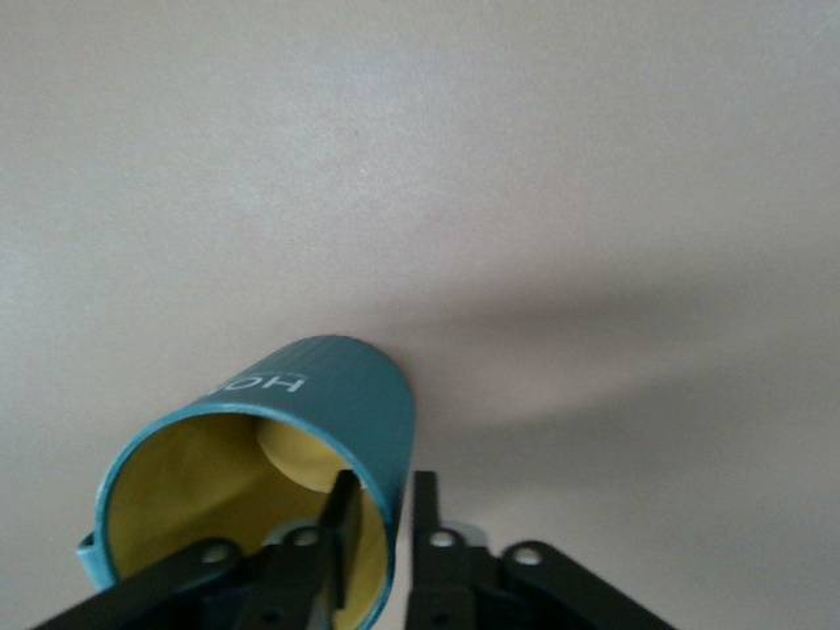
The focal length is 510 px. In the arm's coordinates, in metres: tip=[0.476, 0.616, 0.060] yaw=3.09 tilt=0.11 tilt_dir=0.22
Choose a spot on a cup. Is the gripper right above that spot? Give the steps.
Cup: at (330, 393)
Where the gripper would land: (389, 501)
Offset right in the image: about -0.019 m
Offset up in the image: about 0.036 m
Image right, in the arm's axes = (cos(yaw), sin(yaw)) = (cos(3.09), sin(3.09)) = (-0.999, 0.052)
Image up, in the arm's axes = (-sin(yaw), cos(yaw)) = (-0.052, -0.999)
Move = offset right * image right + offset up * image up = -0.019 * (-0.999, 0.052) + 0.036 * (-0.052, -0.999) = (0.017, -0.037) m
New position = tip + move = (0.476, 0.616) + (0.017, -0.037) = (0.493, 0.579) m
Distance to move = sqrt(0.017^2 + (-0.037)^2) = 0.041 m
Lined up (within 0.02 m)? 0.041 >= 0.02, so no
